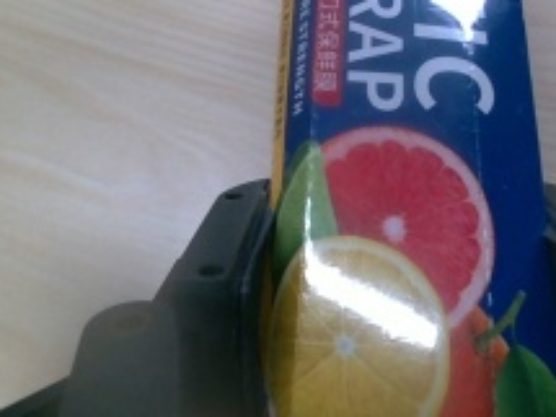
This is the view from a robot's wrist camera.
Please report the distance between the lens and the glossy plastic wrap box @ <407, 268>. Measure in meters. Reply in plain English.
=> The distance between the lens and the glossy plastic wrap box @ <407, 268> is 0.076 meters.
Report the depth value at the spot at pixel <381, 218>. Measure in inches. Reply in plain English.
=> Along the camera's viewing axis, the spot at pixel <381, 218> is 3.1 inches out.
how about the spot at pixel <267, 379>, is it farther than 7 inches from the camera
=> No
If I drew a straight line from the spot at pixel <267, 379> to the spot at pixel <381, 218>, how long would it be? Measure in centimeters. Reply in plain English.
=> As the crow flies, the spot at pixel <267, 379> to the spot at pixel <381, 218> is 2.7 centimeters.
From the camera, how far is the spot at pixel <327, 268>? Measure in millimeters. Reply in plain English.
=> The spot at pixel <327, 268> sits 77 millimeters from the camera.
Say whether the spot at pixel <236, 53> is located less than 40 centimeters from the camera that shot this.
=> Yes
